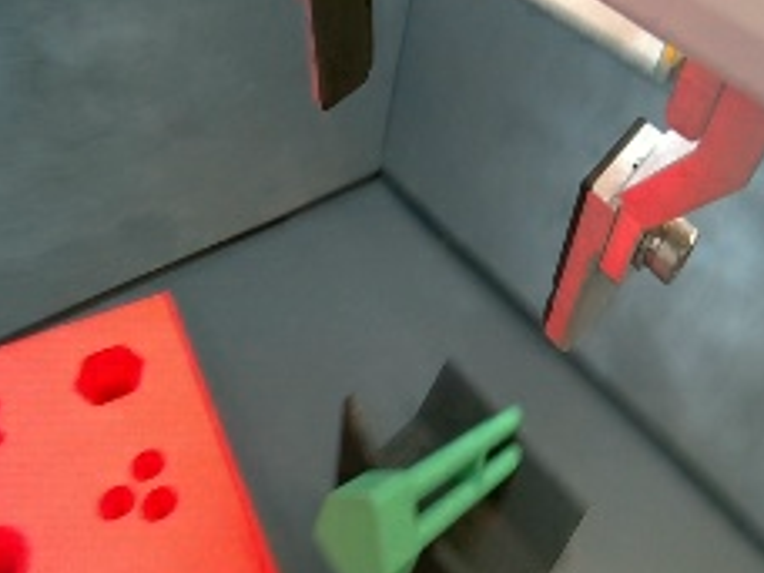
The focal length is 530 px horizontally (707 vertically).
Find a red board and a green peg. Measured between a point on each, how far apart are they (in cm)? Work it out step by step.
Red board: pixel (129, 554), depth ≈ 24.8 cm
Green peg: pixel (373, 531), depth ≈ 22.3 cm
Offset in the image plane ≈ 12.0 cm
Depth offset = 24.8 - 22.3 = 2.5 cm
Total distance = sqrt(offset in the image plane^2 + depth offset^2) = sqrt(12.0^2 + 2.5^2) = 12.3 cm
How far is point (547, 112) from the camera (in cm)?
50.7
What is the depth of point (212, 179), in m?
0.452
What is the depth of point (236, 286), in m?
0.438
